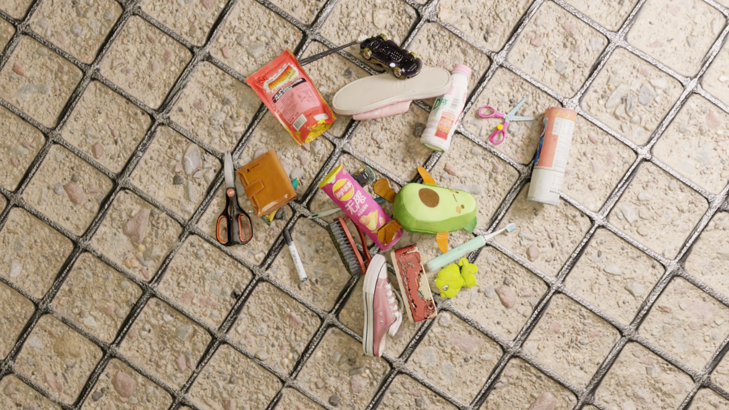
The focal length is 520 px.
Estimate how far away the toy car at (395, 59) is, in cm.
117.8
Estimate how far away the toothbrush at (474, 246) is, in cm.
121.3
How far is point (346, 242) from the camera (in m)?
1.177
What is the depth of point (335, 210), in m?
1.221
